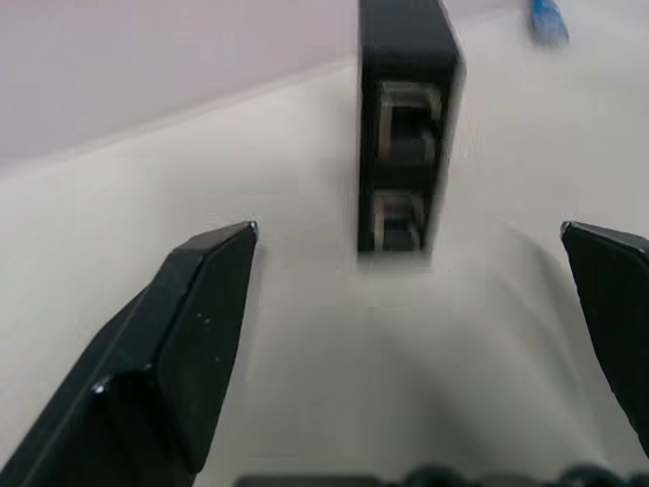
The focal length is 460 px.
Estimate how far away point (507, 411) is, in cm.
8.9
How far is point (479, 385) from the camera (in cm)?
9.2
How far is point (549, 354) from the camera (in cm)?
9.7
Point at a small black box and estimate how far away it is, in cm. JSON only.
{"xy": [411, 58], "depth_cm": 8.3}
